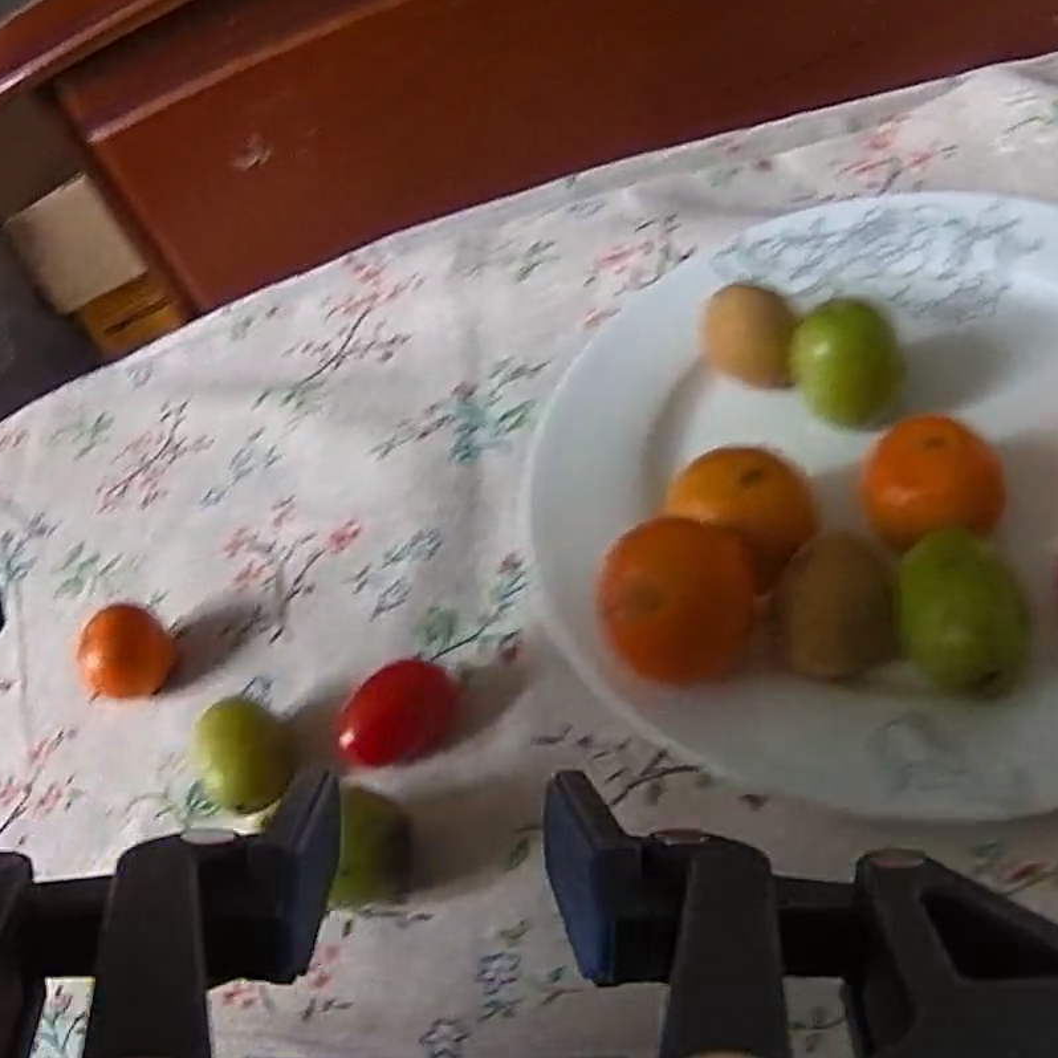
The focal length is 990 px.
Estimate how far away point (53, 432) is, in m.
0.423
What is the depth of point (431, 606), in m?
0.263
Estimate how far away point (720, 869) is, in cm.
8.9
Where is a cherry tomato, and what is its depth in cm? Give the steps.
Position in the image: (397, 712)
Endpoints: (334, 725), (460, 701)
Size in the image = √((460 - 334)² + (725 - 701)²) = 128 px
Physical size ≈ 3.1 cm
Distance from the camera = focal length × physical size / size in the image = 990 × 3.1 / 128 = 24.0 cm
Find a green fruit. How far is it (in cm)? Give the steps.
Position in the image: (370, 845)
Endpoints: (367, 906), (379, 795)
Size in the image = √((379 - 367)² + (906 - 795)²) = 112 px
Physical size ≈ 2.4 cm
Distance from the camera = focal length × physical size / size in the image = 990 × 2.4 / 112 = 21.2 cm
